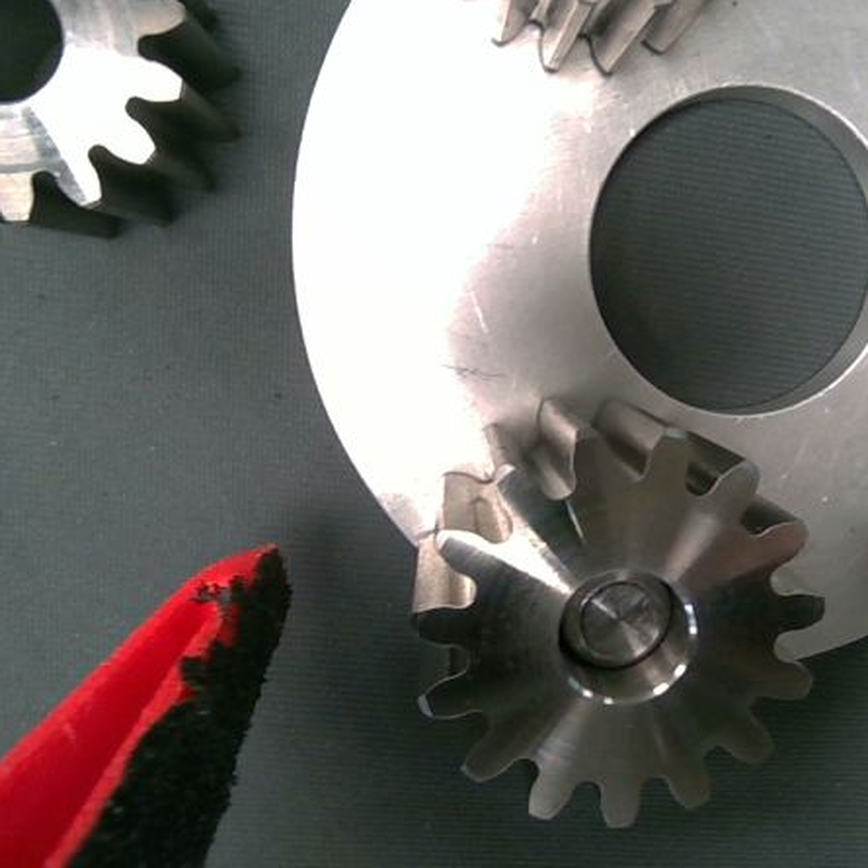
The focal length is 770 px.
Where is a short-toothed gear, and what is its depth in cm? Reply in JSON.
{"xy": [615, 646], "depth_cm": 9.5}
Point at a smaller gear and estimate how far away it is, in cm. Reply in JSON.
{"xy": [30, 71], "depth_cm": 9.3}
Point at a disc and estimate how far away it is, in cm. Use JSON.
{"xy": [412, 281], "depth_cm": 11.2}
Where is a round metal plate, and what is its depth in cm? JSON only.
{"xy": [490, 281], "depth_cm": 11.4}
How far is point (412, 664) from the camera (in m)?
0.130
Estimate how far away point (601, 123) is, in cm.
11.2
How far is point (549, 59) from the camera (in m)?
0.107
